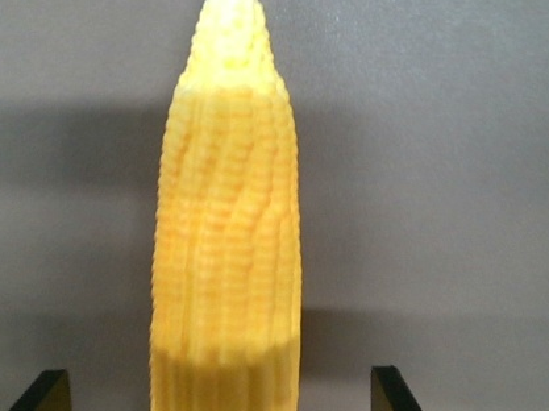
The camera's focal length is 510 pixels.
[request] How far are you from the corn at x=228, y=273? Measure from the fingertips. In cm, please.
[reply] It's 4.1 centimetres.
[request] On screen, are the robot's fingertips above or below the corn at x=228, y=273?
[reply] In the picture, the robot's fingertips are below the corn at x=228, y=273.
